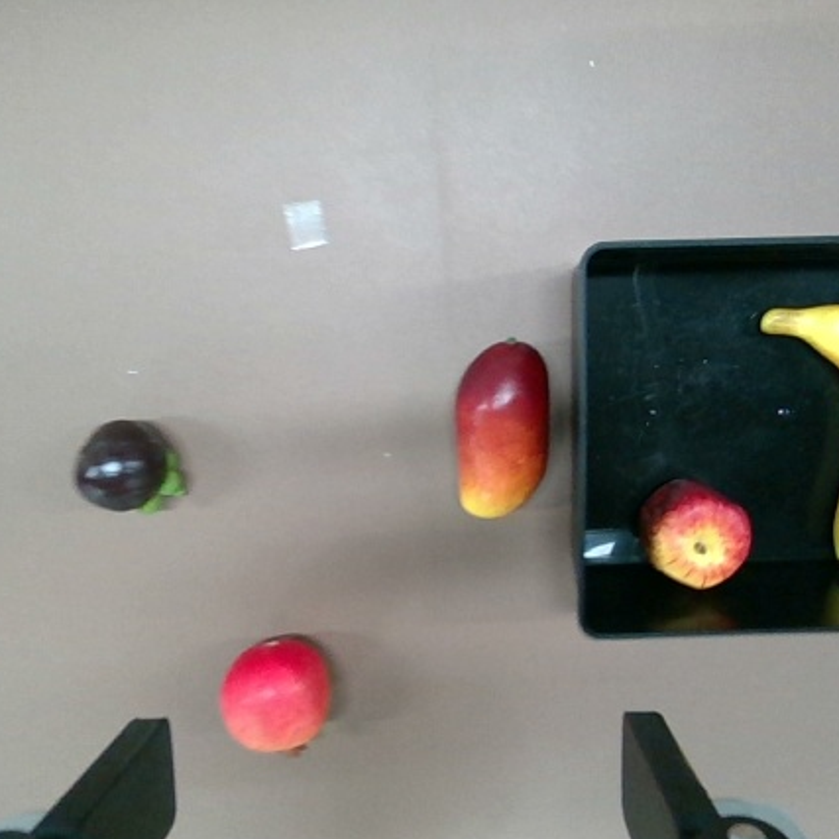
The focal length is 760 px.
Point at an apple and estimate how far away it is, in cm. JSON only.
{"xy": [692, 531], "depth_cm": 49.2}
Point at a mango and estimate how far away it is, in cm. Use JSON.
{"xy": [502, 427], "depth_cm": 48.9}
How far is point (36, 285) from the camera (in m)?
0.528
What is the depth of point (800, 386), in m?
0.535
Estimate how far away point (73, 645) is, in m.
0.591
